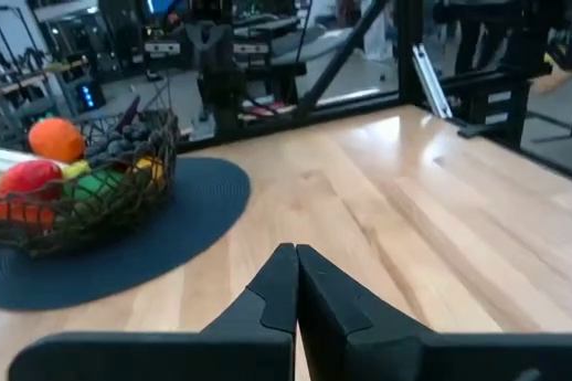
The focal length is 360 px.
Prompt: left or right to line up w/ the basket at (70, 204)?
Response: Left, that's it.

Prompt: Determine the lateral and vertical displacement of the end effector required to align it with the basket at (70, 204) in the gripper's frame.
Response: Go 8.0in left and 2.8in down.

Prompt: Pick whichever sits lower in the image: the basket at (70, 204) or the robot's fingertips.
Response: In the image, the robot's fingertips appear lower than the basket at (70, 204).

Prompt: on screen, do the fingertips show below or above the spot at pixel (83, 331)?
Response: In the camera image, the fingertips are above the spot at pixel (83, 331).

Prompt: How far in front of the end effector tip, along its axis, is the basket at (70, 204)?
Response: The basket at (70, 204): 9.5in.

